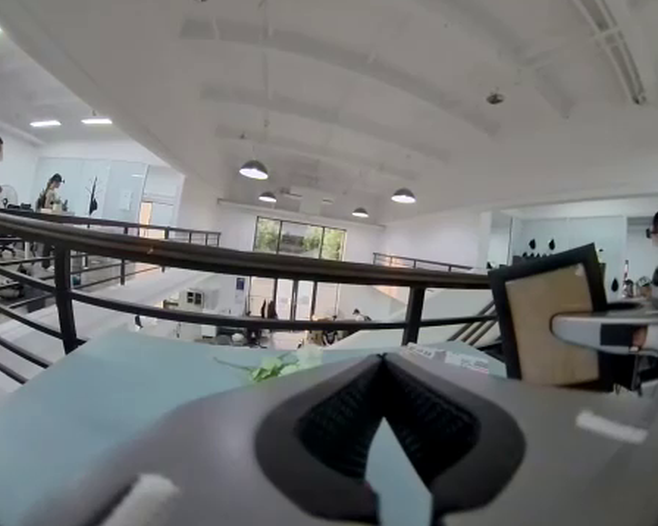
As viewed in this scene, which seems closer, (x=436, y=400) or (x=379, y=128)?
(x=436, y=400)

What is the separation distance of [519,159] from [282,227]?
6.252m

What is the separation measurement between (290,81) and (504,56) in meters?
3.153

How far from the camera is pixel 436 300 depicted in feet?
8.055

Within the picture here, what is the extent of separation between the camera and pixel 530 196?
263.3cm

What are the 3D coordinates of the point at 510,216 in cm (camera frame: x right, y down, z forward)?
(436.1, -109.6, 416.4)

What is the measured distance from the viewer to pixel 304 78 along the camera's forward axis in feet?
9.436

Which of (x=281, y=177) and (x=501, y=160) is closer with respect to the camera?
(x=501, y=160)

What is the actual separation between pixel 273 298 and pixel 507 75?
7627mm

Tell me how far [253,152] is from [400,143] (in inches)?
136.70

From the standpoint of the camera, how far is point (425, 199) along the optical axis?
5353 mm

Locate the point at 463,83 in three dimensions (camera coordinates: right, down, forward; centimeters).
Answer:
(182.1, -261.5, 220.2)

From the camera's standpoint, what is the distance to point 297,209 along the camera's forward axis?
6.864m

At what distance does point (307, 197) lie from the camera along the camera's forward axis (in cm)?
649.5

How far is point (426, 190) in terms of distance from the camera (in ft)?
17.350

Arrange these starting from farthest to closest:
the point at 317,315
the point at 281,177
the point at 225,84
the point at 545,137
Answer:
the point at 317,315
the point at 281,177
the point at 225,84
the point at 545,137

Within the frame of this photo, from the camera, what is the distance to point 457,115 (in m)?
2.861

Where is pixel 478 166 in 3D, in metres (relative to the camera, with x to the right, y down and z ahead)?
(3.086, -2.043, 3.716)

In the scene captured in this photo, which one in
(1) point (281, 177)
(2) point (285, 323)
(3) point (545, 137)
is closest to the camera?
(2) point (285, 323)

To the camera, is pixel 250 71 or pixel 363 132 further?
pixel 363 132

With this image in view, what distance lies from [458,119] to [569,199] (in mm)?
2308

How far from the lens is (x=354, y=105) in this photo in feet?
10.980

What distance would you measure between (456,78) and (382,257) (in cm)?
499.6
